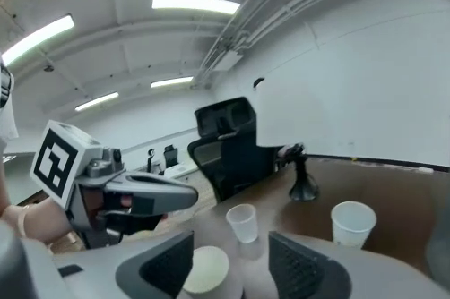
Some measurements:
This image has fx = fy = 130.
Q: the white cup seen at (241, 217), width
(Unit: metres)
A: Something like 0.058 metres.
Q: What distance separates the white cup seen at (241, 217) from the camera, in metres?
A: 0.337 metres from the camera.
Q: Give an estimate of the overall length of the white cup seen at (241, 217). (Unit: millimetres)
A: It measures roughly 93 millimetres.
